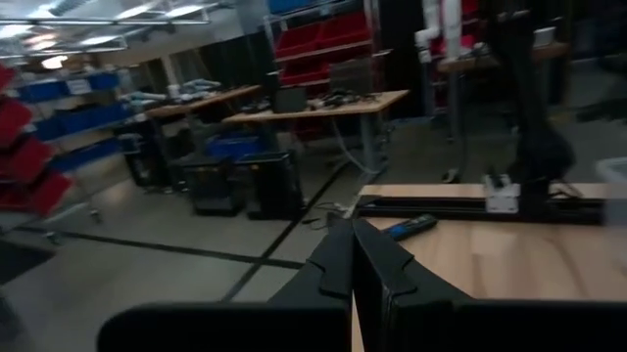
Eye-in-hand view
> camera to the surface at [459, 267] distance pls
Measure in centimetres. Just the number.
54.9
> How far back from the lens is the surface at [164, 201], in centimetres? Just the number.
359.3
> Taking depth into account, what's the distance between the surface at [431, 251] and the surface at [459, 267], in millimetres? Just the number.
64
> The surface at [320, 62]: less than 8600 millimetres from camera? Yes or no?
yes
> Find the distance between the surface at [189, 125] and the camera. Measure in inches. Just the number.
135.2
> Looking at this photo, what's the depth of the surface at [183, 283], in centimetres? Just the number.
211.5
